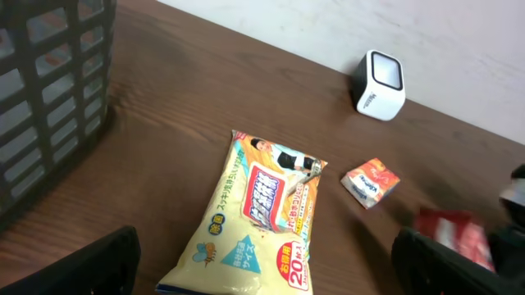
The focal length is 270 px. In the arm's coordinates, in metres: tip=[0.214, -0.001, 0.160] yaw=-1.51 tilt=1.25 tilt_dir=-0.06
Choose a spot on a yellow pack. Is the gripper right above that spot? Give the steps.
Yellow pack: at (244, 256)
Going straight down, the gripper lands: below the picture
Error right in the picture ≈ 0.028 m
Error up in the picture ≈ 0.043 m
Picture right, in the arm's axes = (cos(yaw), sin(yaw)) = (cos(-1.51), sin(-1.51)) = (0.061, -0.998)
Picture up, in the arm's axes = (-sin(yaw), cos(yaw)) = (0.998, 0.061)
Move = error right × picture right + error up × picture up = 0.028 × (0.061, -0.998) + 0.043 × (0.998, 0.061) = (0.045, -0.025) m
New position = tip + move = (0.214, -0.001) + (0.045, -0.025) = (0.259, -0.026) m
Length of the move = √(0.045² + (-0.025)²) = 0.051 m
Lined up (within 0.02 m)? 0.051 ≥ 0.02, so no
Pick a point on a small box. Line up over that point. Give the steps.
Small box: at (371, 180)
Going straight down, the gripper lands: below the picture
Error right in the picture ≈ 0.207 m
Error up in the picture ≈ 0.181 m
Picture right, in the arm's axes = (cos(yaw), sin(yaw)) = (cos(-1.51), sin(-1.51)) = (0.061, -0.998)
Picture up, in the arm's axes = (-sin(yaw), cos(yaw)) = (0.998, 0.061)
Move = error right × picture right + error up × picture up = 0.207 × (0.061, -0.998) + 0.181 × (0.998, 0.061) = (0.193, -0.196) m
New position = tip + move = (0.214, -0.001) + (0.193, -0.196) = (0.407, -0.197) m
Length of the move = √(0.193² + (-0.196)²) = 0.275 m
Lined up already (within 0.02 m)? 0.275 ≥ 0.02, so no
